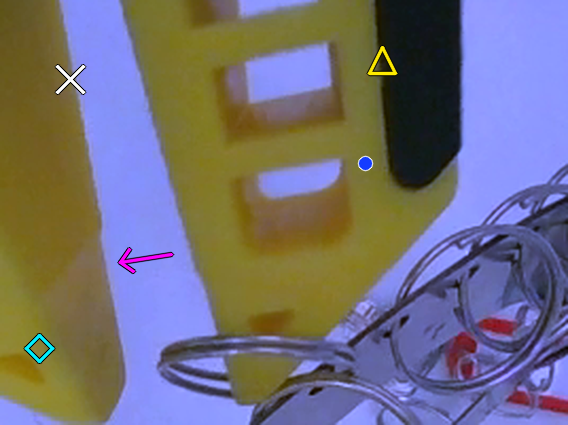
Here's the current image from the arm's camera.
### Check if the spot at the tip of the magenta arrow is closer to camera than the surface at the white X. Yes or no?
No.

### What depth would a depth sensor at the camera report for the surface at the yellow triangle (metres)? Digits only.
0.070

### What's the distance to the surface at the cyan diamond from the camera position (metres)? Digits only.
0.088

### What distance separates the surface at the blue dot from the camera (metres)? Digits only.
0.076

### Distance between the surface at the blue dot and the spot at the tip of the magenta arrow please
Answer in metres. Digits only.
0.167

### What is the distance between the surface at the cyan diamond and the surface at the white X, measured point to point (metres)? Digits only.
0.042

